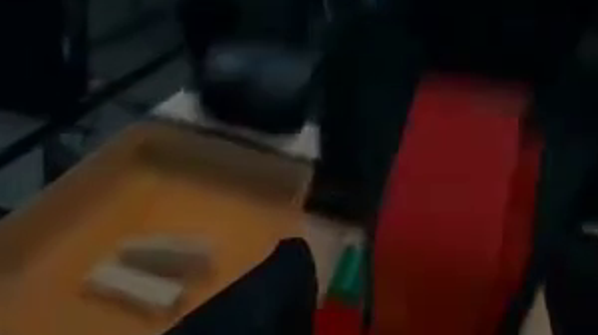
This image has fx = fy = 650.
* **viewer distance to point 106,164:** 622 millimeters
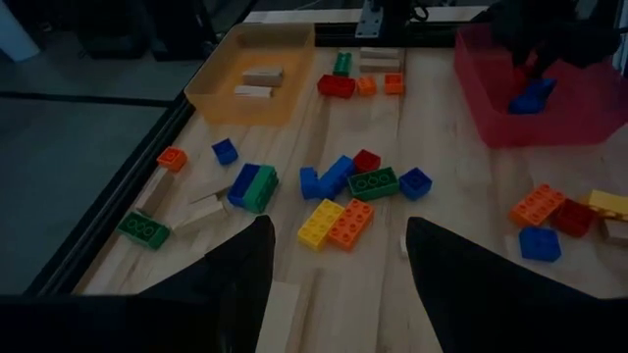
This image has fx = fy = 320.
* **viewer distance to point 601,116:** 413 millimeters
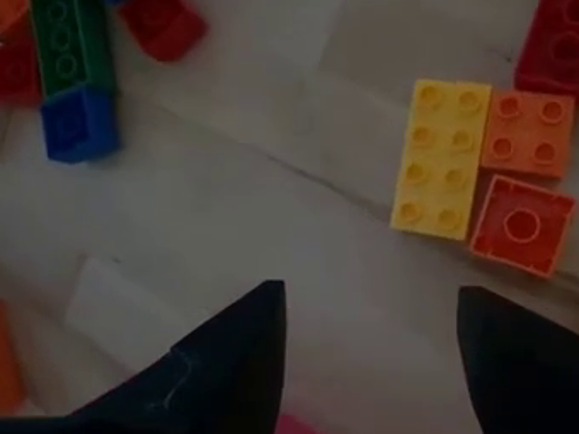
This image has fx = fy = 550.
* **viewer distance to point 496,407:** 87 millimeters
